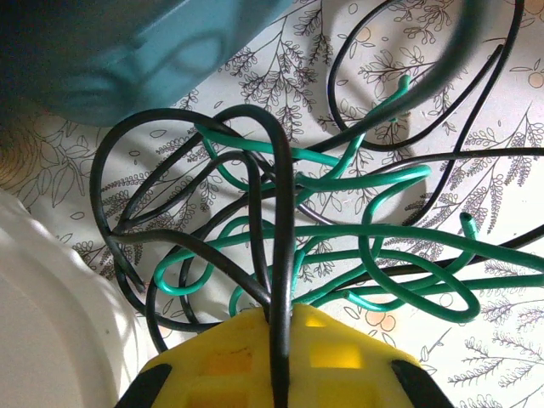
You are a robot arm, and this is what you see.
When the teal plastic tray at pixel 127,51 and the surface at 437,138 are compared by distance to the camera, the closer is the teal plastic tray at pixel 127,51.
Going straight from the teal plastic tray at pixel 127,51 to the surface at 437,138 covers five inches.
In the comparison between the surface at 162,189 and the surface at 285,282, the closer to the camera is the surface at 285,282.
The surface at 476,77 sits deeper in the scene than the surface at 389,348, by four inches.
